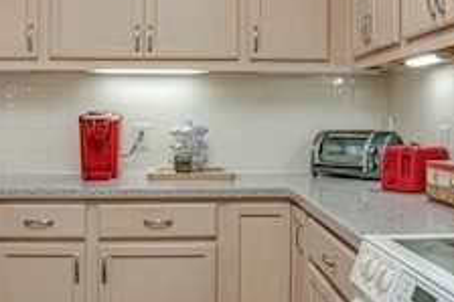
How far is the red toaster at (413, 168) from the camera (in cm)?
219.7
